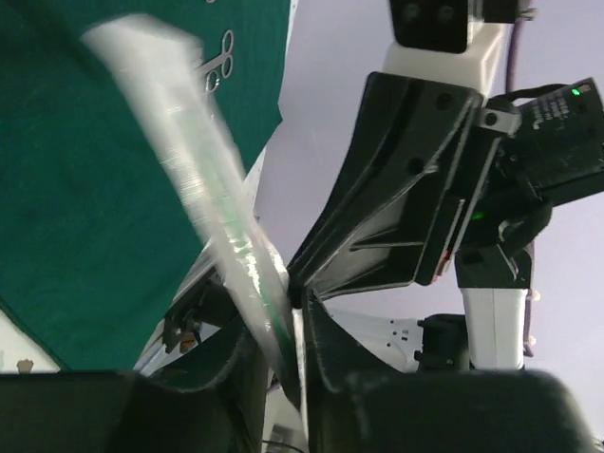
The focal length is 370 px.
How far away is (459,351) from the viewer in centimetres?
47.0

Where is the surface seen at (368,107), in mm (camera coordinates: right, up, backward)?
(33, 59, -184)

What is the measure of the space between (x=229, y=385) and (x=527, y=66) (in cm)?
78.6

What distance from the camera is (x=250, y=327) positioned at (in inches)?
4.00

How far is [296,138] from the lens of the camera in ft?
2.553

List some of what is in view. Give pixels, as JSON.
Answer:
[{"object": "packet", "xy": [193, 169]}]

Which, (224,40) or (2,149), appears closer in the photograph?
(2,149)

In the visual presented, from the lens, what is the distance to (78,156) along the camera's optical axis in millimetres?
248

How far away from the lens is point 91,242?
0.290 m

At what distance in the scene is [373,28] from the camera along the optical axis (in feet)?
2.246

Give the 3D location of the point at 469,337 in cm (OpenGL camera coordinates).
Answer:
(18.4, -12.2, -40.0)

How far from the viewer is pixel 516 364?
403mm

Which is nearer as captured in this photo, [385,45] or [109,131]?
[109,131]

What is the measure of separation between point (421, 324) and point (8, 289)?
1.487 ft

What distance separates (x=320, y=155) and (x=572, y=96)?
58.5cm

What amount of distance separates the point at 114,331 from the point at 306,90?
570 millimetres

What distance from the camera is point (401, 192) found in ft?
0.534

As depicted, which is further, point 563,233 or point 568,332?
point 568,332
